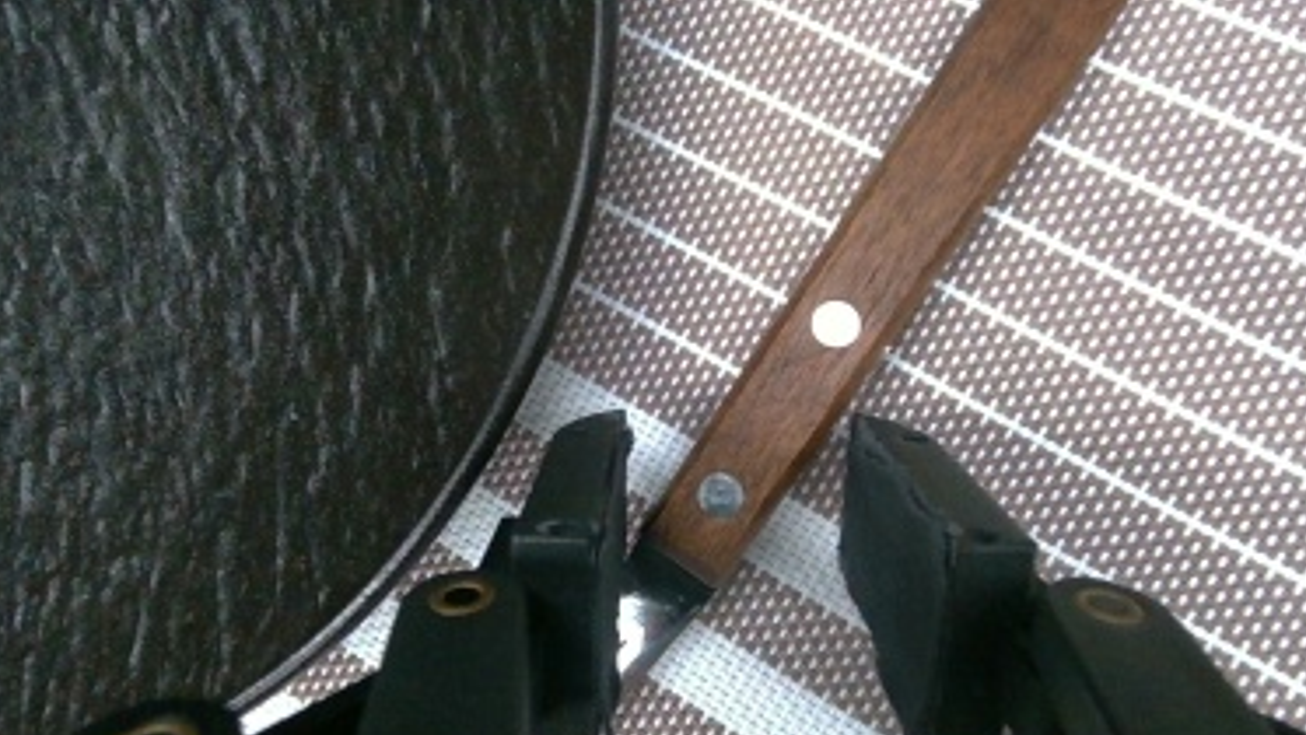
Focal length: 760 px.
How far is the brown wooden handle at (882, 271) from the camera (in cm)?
8.7
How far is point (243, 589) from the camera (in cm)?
10.5
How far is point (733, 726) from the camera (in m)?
0.114
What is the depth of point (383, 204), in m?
0.110
